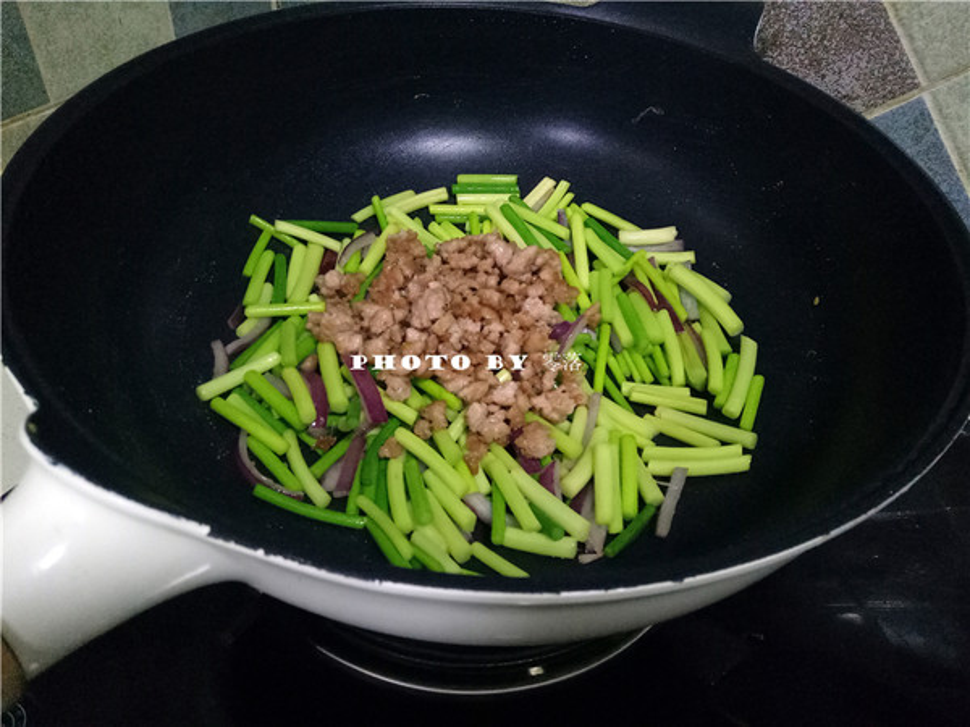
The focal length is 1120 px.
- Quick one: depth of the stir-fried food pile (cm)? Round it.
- Somewhere near 38 cm.
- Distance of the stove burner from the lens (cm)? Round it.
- That's 33 cm.
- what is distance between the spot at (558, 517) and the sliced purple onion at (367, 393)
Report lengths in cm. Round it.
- roughly 8 cm
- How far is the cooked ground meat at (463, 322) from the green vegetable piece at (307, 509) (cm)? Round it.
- Approximately 8 cm.
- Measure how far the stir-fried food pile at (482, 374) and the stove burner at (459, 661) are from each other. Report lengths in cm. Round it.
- They're about 10 cm apart.
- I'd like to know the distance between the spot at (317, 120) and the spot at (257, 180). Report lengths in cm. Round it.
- Best guess: 3 cm.
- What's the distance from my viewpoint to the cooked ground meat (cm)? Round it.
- Roughly 39 cm.
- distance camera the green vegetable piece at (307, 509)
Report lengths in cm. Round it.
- About 35 cm.
